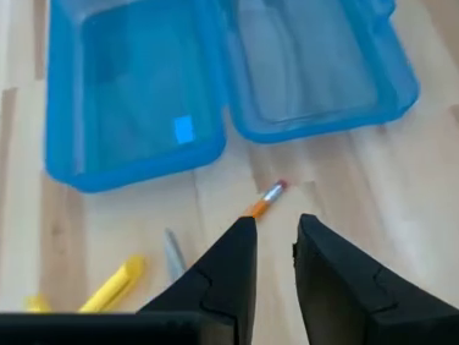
### I need the offset from my fingertips to the yellow marker @ 120,284 along my own left/right, up/down and forward/back axes.
It's 9.3 cm to the left, 11.9 cm down and 13.4 cm forward.

